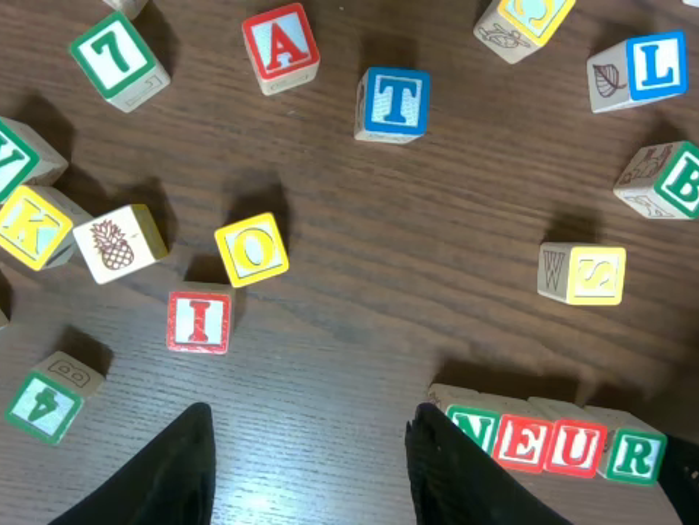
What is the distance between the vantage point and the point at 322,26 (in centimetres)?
24.7

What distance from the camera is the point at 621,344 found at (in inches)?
11.58

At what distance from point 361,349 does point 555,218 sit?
13.3 centimetres

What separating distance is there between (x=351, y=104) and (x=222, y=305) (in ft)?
0.413

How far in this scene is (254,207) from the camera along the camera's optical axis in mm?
252

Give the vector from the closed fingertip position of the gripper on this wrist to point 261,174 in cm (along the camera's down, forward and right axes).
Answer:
(-8.1, 15.6, -3.8)

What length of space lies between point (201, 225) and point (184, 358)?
0.074 m

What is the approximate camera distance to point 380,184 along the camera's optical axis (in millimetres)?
261

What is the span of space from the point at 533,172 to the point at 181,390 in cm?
23.2

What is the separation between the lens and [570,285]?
0.827ft

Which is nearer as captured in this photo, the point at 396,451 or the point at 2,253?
the point at 2,253

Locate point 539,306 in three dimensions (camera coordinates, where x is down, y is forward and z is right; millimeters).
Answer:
(26, 284, 109)

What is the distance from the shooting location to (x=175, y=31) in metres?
0.236

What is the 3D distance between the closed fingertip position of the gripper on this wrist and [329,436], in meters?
0.191

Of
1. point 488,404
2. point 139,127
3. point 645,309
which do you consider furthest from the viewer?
point 645,309

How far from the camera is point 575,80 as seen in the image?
0.271 meters

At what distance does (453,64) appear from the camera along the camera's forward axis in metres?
0.260

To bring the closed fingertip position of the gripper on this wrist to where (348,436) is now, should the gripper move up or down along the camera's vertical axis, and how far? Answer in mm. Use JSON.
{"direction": "down", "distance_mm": 67}

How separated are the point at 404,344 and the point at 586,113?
164 millimetres

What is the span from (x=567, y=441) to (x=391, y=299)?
119 millimetres

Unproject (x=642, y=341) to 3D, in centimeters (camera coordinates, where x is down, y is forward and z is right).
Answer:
(4.7, 29.6, 17.4)

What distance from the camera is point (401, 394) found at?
27.7 cm

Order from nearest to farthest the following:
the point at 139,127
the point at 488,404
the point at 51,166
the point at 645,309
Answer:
the point at 51,166 < the point at 139,127 < the point at 488,404 < the point at 645,309

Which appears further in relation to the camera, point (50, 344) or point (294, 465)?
point (294, 465)

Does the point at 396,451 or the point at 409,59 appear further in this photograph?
the point at 396,451

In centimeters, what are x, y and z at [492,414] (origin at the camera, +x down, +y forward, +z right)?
(8.0, 25.4, 7.4)

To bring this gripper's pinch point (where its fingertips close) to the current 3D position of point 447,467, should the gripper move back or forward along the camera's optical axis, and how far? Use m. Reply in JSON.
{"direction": "back", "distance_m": 0.024}
